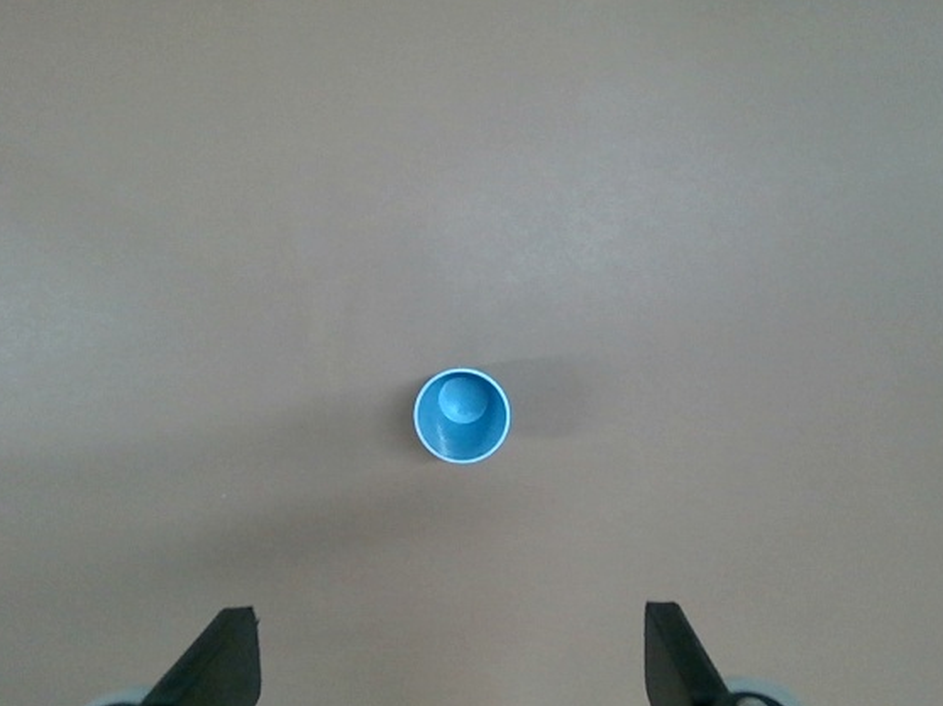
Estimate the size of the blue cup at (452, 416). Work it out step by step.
Physical size: about 8.8 cm
Edge pixels: (413, 416), (510, 416)
Size in the image = 510 - 413 = 97 px
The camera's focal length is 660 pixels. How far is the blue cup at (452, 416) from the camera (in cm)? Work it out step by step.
Depth = focal length * physical size / size in the image = 660 * 8.8 / 97 = 59.9 cm
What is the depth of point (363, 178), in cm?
61.2
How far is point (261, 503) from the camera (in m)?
0.644
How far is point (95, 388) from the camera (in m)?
0.629
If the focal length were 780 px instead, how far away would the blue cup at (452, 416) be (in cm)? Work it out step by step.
Depth = focal length * physical size / size in the image = 780 * 8.8 / 97 = 70.8 cm
